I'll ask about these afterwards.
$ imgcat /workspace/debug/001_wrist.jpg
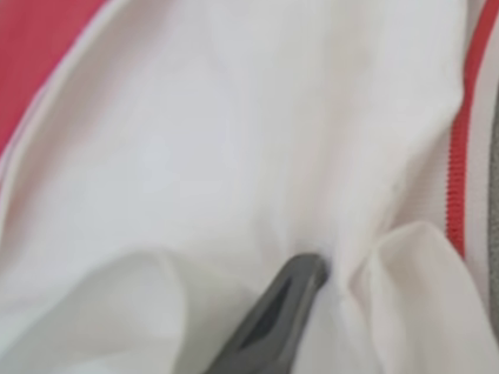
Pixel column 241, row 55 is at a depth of 11.4 centimetres.
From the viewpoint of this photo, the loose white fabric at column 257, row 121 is 11.1 centimetres away.
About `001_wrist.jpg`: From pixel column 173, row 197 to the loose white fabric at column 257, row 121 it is 2.2 centimetres.
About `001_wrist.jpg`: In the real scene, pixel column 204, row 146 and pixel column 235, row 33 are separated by 2.2 centimetres, point to point.
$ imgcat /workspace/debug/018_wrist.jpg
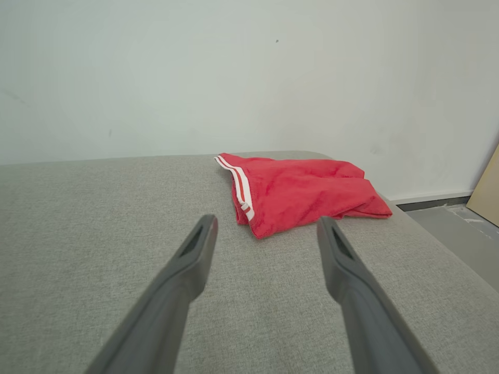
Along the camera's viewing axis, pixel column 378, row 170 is 84.2 centimetres out.
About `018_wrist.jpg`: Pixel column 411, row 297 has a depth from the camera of 22.6 centimetres.
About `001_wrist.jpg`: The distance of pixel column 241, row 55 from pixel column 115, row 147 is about 3.1 centimetres.
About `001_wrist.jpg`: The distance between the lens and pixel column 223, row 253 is 11.1 centimetres.
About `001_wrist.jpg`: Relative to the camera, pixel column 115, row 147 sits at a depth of 12.6 centimetres.
